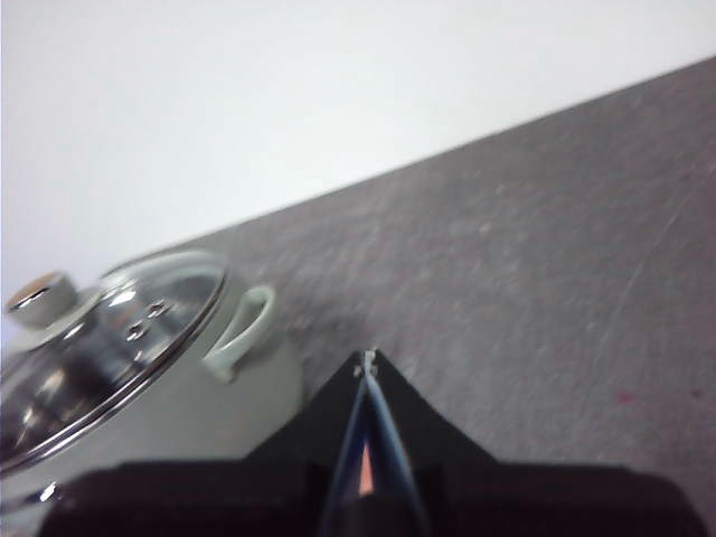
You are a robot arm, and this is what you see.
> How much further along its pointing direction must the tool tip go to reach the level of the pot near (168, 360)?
around 14.8 centimetres
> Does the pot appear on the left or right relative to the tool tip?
left
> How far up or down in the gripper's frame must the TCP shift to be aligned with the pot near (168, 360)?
9.0 centimetres down
